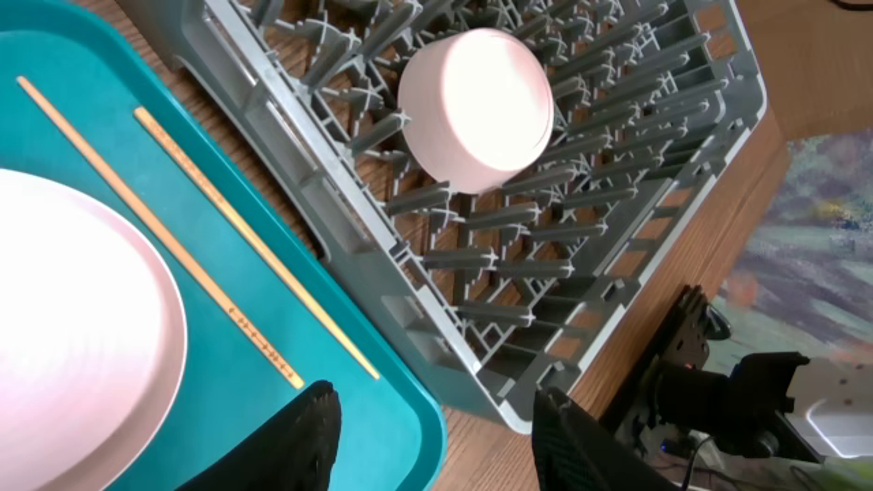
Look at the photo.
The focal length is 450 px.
Straight-line range from the fingertips to the teal tray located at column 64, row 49: thirty centimetres.
Measured left/right from the fingertips, the plate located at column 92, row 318 sits nineteen centimetres to the left.
Projected onto the approach axis, the distance from the fingertips to the plate comes to thirteen centimetres.
